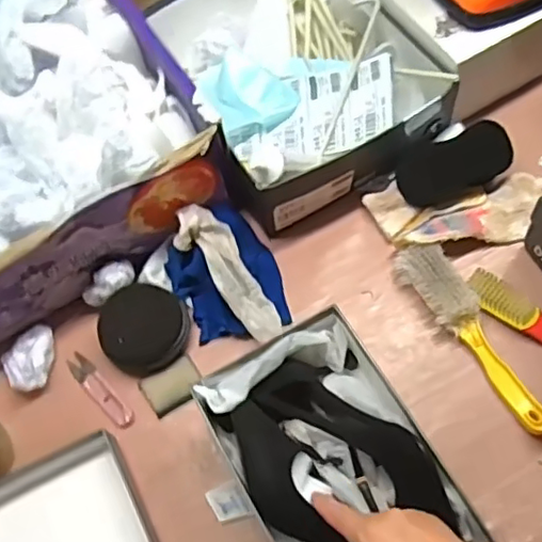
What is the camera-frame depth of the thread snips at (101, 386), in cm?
68.2
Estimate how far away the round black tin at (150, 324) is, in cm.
68.8
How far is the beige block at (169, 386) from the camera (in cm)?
67.7
